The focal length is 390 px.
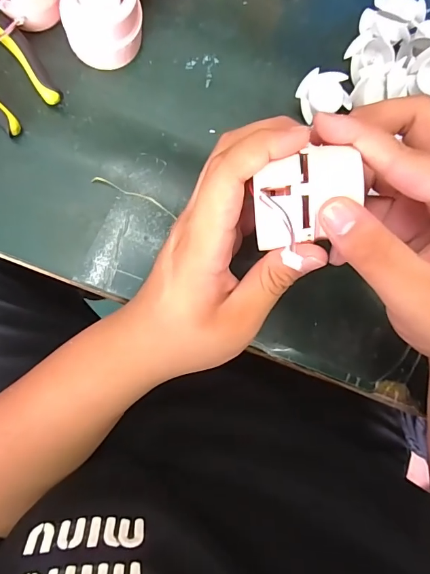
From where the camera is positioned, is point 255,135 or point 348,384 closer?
point 255,135

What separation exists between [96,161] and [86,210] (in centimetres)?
3.6

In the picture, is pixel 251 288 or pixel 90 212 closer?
pixel 251 288

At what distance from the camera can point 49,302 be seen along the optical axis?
1.482 feet

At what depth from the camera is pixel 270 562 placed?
22.2cm

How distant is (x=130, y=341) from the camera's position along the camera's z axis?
0.235m

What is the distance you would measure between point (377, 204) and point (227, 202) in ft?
0.353

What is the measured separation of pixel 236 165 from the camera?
0.185 m

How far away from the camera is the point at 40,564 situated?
0.685ft

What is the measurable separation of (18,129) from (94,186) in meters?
0.063

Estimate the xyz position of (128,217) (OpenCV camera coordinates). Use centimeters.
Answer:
(-6.4, -5.2, 28.4)

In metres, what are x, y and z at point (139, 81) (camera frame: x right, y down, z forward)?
(-0.057, -0.154, 0.287)

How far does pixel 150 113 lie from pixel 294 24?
0.454 feet

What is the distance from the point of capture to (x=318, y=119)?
0.656ft

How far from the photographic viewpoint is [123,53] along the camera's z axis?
26.7 cm

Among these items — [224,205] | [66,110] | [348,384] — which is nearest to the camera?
[224,205]

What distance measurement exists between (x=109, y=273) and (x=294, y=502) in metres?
0.202

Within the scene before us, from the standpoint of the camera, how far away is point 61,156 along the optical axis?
273 millimetres

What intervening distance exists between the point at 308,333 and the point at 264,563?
0.150 m

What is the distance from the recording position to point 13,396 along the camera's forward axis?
0.900 ft

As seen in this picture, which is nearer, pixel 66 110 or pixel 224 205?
pixel 224 205

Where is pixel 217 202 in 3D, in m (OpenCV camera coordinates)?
(0.001, -0.041, 0.189)

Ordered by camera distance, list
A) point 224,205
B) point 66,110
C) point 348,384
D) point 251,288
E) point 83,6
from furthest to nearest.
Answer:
point 348,384 → point 66,110 → point 83,6 → point 251,288 → point 224,205
